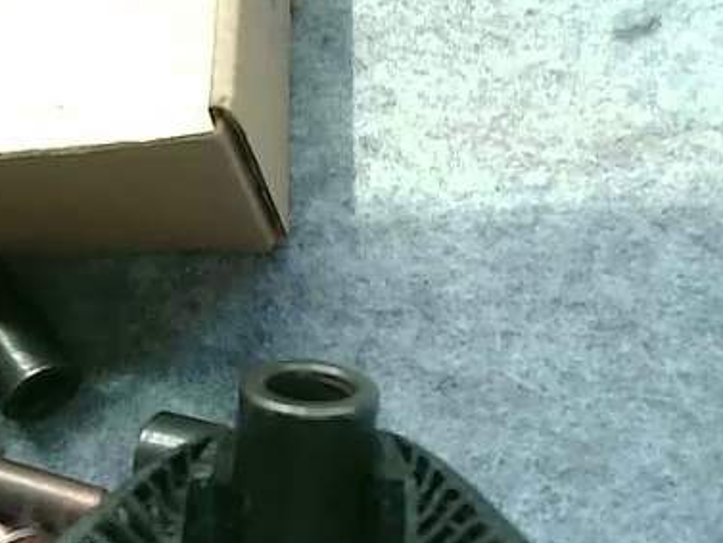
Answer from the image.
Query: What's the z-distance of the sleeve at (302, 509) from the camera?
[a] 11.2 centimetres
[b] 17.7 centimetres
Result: [a] 11.2 centimetres
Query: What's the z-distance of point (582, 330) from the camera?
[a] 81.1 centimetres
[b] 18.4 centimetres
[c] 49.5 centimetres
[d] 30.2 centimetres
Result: [b] 18.4 centimetres
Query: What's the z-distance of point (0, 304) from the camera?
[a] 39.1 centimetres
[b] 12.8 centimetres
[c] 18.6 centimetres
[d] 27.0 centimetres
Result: [c] 18.6 centimetres
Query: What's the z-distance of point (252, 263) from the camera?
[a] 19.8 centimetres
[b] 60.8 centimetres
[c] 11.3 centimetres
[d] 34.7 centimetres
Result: [a] 19.8 centimetres
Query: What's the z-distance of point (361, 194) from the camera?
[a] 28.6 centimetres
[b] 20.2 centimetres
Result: [b] 20.2 centimetres
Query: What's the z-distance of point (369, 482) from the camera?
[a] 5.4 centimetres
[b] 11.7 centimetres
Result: [b] 11.7 centimetres
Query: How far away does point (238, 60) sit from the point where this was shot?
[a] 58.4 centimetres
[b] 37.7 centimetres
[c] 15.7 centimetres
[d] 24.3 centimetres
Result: [c] 15.7 centimetres
